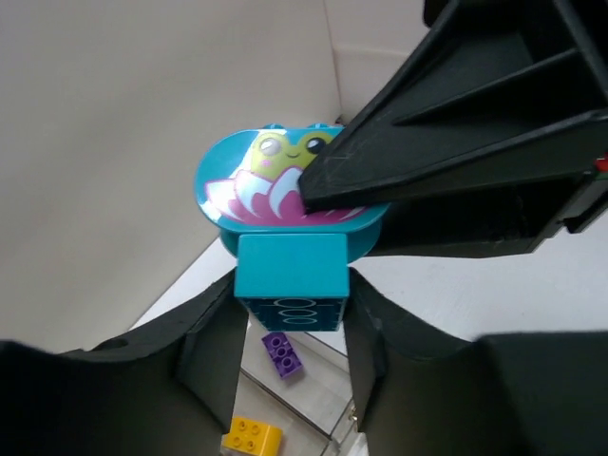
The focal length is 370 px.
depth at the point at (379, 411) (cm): 7.6
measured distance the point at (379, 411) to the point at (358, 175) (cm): 6.2
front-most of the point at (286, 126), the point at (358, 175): point at (358, 175)
